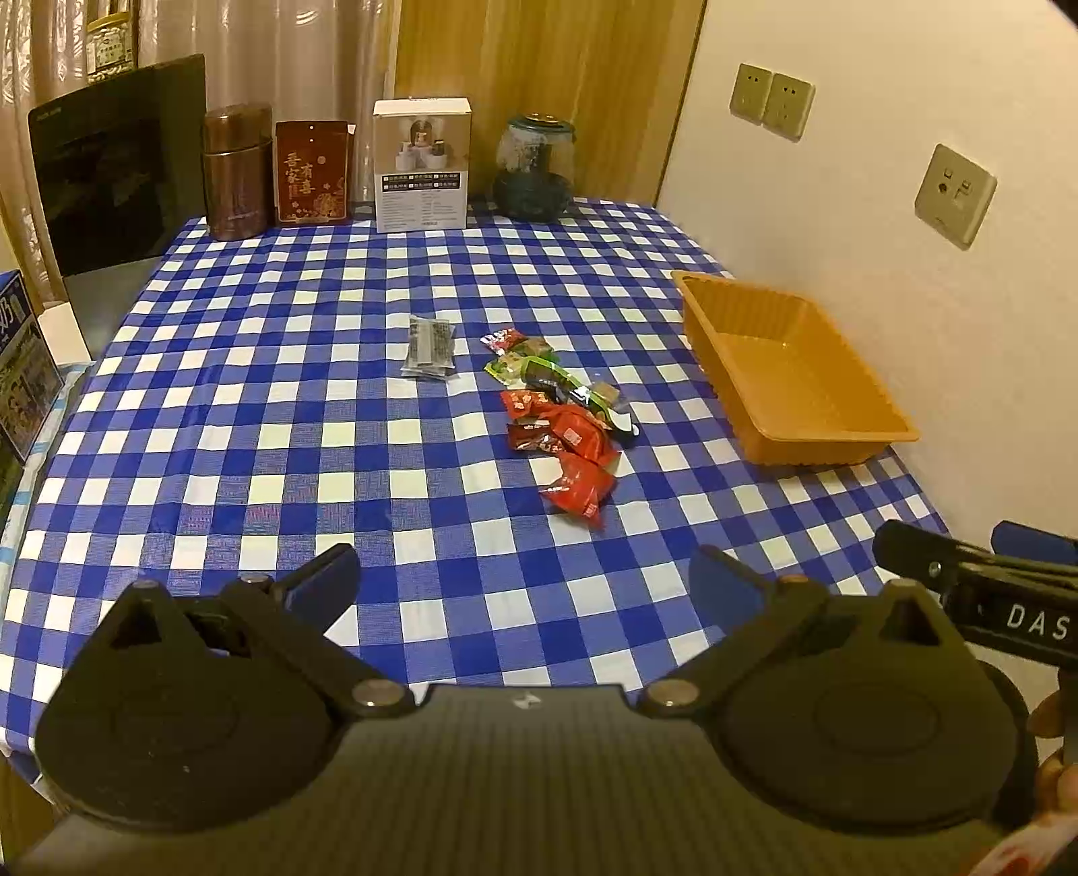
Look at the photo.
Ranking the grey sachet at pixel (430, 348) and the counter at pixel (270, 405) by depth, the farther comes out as the grey sachet.
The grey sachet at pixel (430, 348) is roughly 4.3 cm across.
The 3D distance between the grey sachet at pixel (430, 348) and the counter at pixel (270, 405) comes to 15.7 cm.
